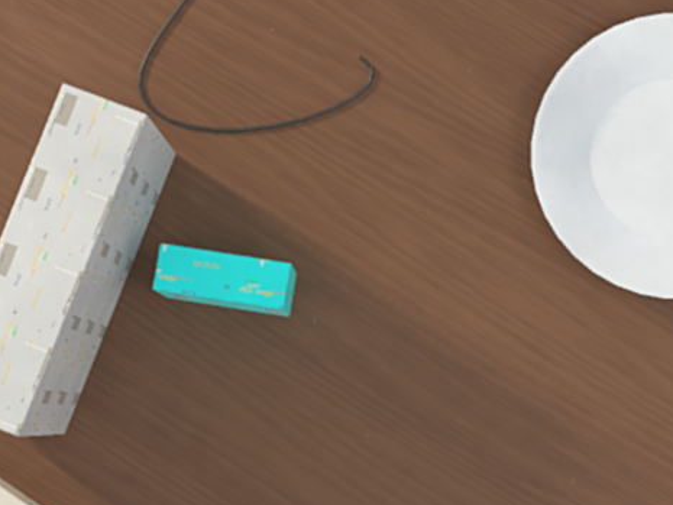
Estimate the real-world distance between the box seen at 225,279 and pixel 612,482. In mm, please. Leave out the unit.
308

Based on this photo, what's the distance between pixel 229,91 and pixel 607,265 in mm? Leave out the unit.
296

Looking at this photo, what's the depth of the box seen at 225,279 in mm? Leave out the unit.
1069

distance camera pixel 621,152
In mm, please. Leave out the unit.
1146

What depth would a depth sensor at the camera report for pixel 291,306 in mm? Leave out the unit.
1145

